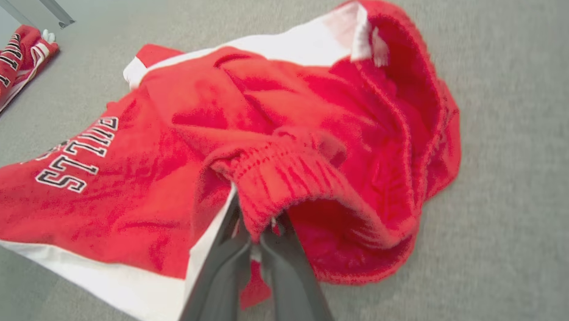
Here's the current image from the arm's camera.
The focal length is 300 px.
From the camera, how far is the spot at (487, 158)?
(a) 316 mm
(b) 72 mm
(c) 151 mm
c
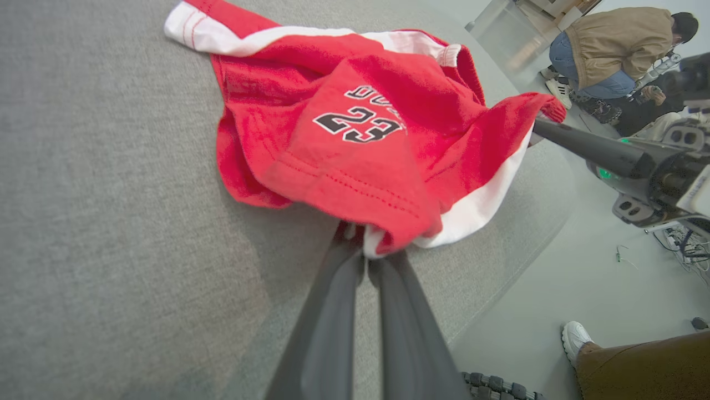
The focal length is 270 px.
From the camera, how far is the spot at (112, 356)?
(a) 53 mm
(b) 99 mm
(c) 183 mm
b
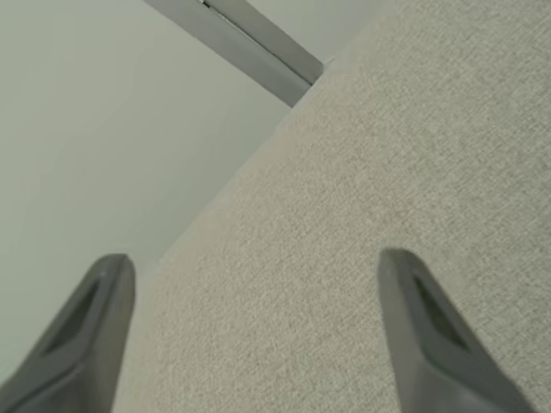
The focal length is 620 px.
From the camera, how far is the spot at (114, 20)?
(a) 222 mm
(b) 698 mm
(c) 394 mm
b
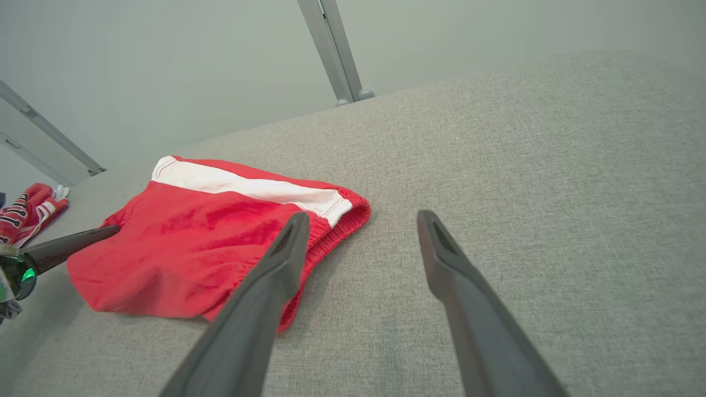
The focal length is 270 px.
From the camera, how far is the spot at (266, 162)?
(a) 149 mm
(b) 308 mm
b
